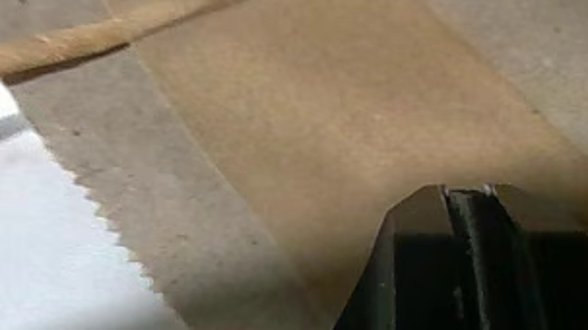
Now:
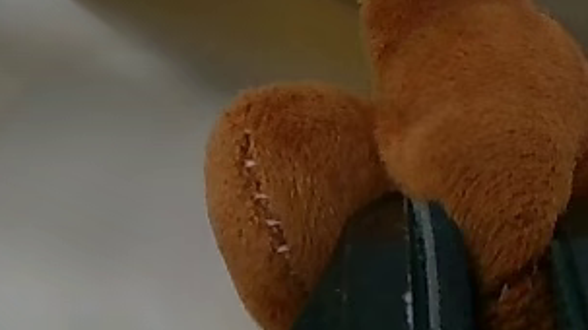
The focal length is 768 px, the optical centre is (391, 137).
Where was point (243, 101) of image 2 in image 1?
moved
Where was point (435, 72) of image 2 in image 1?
moved
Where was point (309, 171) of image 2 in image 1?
moved
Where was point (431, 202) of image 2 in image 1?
on the gripper
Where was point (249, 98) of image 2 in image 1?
moved
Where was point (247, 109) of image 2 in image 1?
moved
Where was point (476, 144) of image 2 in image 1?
moved
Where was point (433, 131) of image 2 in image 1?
moved
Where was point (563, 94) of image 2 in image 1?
moved
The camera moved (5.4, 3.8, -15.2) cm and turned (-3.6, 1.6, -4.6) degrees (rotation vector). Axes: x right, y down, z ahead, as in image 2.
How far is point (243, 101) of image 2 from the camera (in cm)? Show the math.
Same point in image 1: it moved, so can't triangulate
Depth by eye ≈ 9.9 cm
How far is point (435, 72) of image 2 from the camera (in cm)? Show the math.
Same point in image 1: it moved, so can't triangulate
Depth by eye ≈ 9.6 cm
